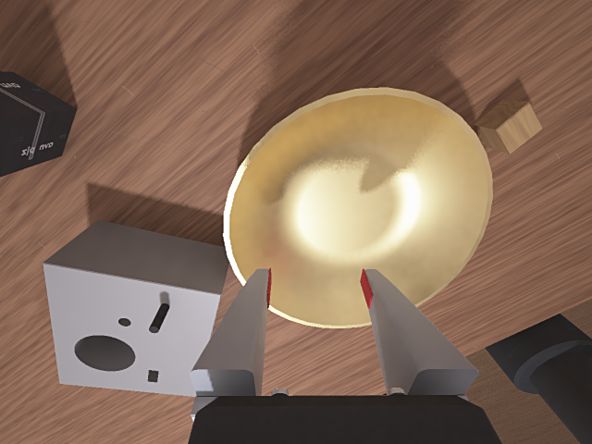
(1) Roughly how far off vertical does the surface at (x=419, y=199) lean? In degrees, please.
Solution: roughly 59 deg
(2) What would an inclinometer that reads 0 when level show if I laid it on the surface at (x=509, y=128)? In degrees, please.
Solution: roughly 1 deg
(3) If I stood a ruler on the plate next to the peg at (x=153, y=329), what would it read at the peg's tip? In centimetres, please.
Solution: roughly 1.7 cm
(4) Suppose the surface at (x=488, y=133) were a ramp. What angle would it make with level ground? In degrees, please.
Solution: roughly 90 deg
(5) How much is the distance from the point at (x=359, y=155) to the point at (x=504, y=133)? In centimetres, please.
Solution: roughly 8.2 cm
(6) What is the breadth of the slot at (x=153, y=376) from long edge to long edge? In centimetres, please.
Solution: roughly 0.7 cm
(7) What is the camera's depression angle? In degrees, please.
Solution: roughly 62 deg
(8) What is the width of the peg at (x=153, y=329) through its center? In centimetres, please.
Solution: roughly 0.5 cm
